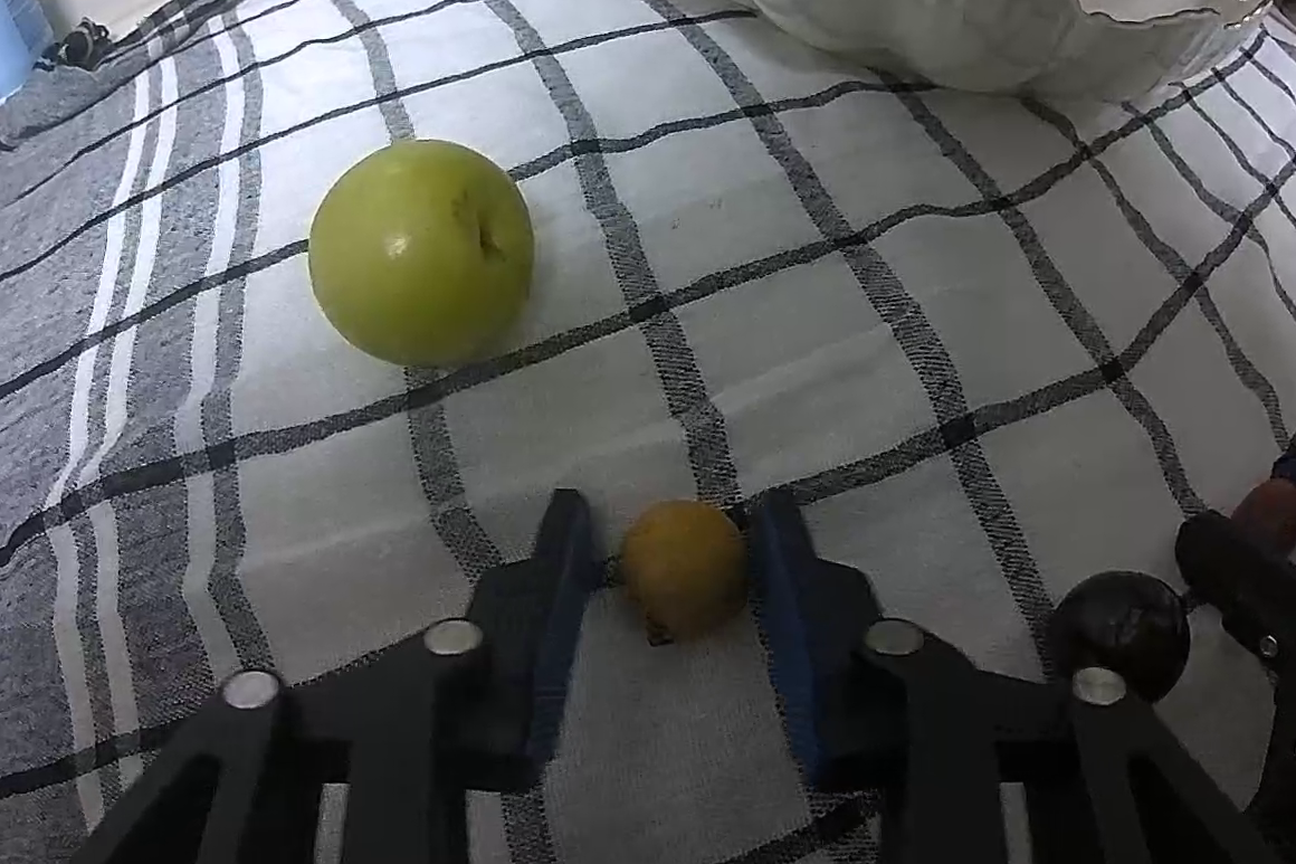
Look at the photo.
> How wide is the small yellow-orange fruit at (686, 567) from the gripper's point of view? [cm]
2.2 cm or so.
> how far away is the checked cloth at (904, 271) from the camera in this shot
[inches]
I'd say 6.5 in.
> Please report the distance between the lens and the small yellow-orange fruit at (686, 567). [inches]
Close to 4.1 in.
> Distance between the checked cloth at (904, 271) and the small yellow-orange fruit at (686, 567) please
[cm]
~9.8 cm
